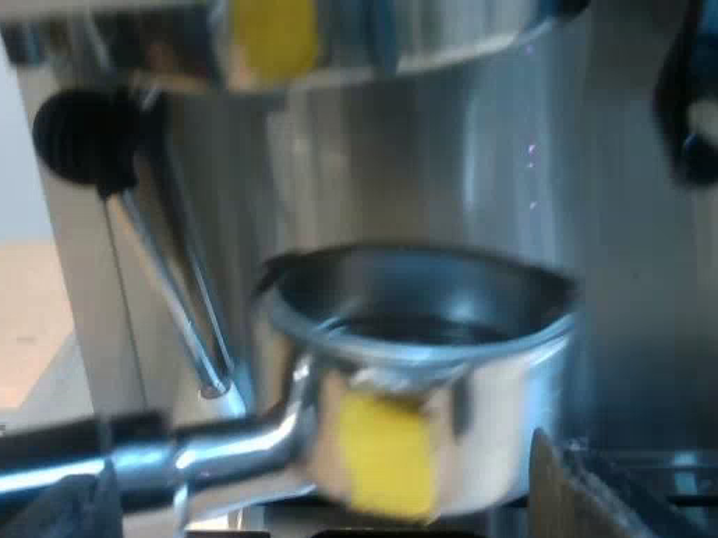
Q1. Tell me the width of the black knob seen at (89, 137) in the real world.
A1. about 0.028m

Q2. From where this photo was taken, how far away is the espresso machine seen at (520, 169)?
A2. about 0.236m

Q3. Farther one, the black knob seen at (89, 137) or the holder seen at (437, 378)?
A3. the black knob

